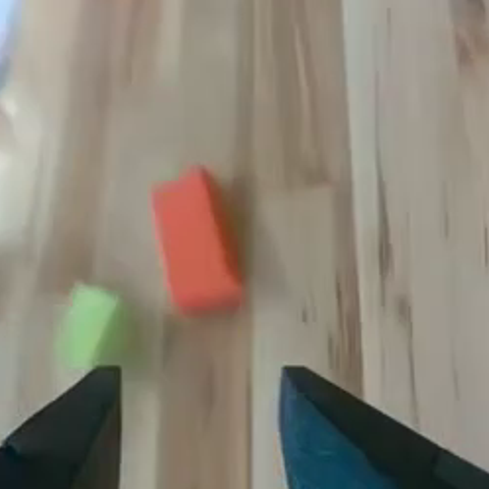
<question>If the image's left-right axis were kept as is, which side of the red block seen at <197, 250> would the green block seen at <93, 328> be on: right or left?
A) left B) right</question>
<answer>A</answer>
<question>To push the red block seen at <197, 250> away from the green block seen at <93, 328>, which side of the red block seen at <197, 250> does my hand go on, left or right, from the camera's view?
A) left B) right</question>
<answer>A</answer>
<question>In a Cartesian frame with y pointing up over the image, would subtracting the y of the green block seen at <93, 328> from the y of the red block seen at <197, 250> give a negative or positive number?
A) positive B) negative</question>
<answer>A</answer>
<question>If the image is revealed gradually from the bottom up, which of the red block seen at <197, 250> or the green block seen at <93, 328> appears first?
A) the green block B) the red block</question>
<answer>A</answer>
